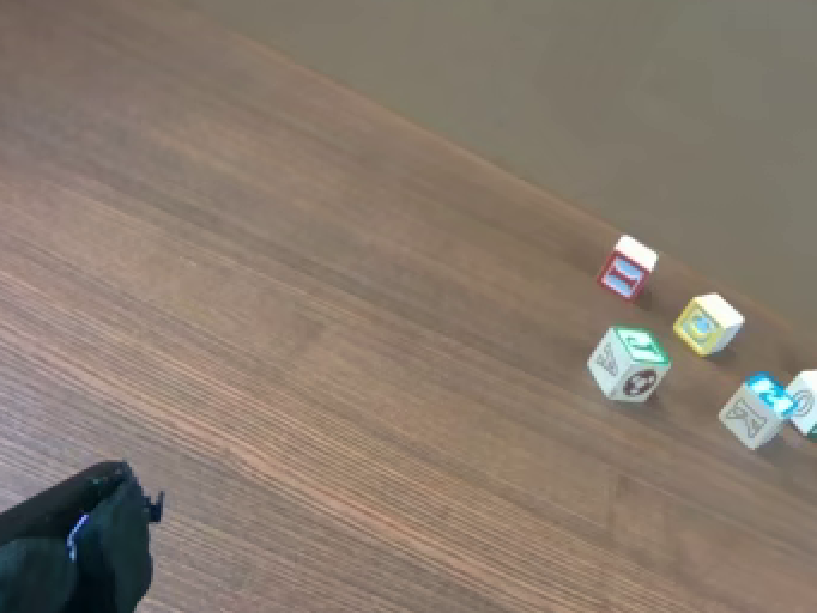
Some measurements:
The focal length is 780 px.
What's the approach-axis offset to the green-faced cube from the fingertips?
27.9 cm.
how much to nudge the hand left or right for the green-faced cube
5.7 cm to the right.
